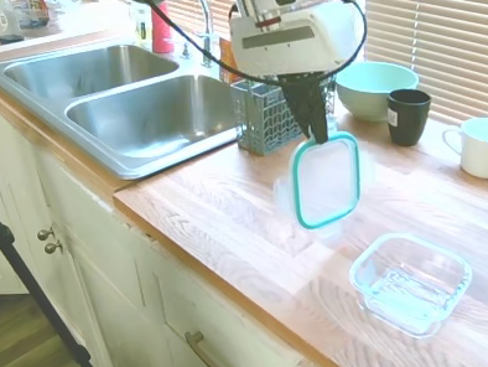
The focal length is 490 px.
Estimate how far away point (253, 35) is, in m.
0.625
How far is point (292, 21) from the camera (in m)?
0.555
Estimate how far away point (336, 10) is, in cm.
52.9
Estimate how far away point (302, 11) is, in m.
0.526
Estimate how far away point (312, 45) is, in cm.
55.3
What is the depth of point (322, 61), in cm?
55.3
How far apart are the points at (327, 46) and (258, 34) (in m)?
0.123
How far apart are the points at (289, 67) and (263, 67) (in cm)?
5.2
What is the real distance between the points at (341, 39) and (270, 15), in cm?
9.5
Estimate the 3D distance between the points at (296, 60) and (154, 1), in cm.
17.4
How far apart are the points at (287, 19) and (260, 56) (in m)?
0.092
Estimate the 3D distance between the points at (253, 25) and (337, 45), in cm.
13.7
